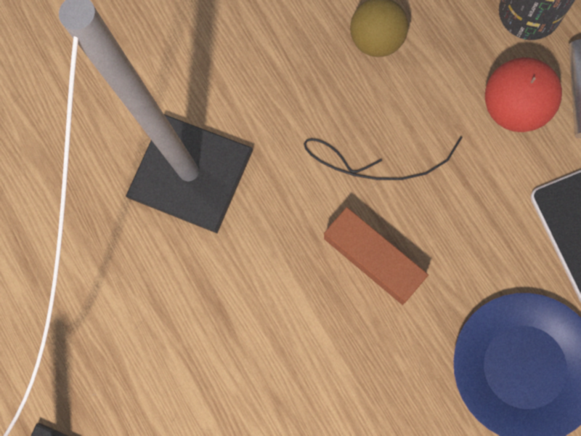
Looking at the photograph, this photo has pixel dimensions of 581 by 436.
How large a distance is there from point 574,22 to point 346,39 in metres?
0.270

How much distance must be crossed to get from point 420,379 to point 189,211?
0.316 metres

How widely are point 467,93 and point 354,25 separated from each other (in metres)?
0.155

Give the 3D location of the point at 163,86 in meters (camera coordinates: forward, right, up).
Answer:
(0.902, -0.152, 0.157)

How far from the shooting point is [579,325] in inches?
31.76

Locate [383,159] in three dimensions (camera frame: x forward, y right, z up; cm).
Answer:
(87.0, 10.7, 6.7)

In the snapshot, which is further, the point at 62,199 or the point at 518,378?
the point at 518,378

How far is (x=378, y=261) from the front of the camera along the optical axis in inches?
31.67

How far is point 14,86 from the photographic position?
91.2 cm

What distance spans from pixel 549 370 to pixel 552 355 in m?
0.016

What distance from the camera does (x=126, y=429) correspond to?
0.824 m

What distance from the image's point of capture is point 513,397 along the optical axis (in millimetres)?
805

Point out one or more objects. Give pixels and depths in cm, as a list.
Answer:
- block [375,256]: 80.6 cm

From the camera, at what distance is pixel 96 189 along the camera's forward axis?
880mm

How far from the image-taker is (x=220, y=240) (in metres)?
0.860

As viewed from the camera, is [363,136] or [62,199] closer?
[62,199]

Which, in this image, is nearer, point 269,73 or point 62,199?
point 62,199

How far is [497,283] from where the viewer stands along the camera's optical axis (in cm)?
83.4
